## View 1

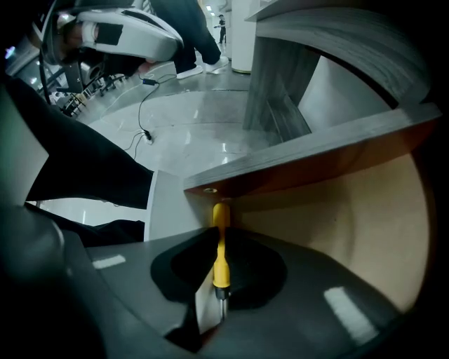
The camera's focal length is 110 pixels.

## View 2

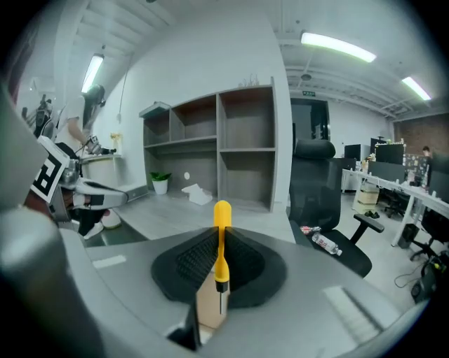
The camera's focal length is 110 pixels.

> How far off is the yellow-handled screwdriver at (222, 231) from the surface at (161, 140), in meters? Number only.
0.87
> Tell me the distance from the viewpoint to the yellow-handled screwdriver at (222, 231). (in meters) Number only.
0.11
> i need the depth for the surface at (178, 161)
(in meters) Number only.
0.73
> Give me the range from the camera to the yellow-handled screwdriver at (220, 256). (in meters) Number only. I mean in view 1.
0.11
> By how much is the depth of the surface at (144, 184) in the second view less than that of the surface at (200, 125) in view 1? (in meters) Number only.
0.20
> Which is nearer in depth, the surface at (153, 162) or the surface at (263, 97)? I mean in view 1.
surface at (263, 97)
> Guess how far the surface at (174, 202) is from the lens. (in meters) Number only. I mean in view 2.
0.55
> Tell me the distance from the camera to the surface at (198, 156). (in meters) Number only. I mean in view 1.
0.74
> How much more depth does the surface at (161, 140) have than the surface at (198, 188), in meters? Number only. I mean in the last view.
0.20
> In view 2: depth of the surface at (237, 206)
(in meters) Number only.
0.51
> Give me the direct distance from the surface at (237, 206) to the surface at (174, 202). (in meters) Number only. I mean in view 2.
0.34
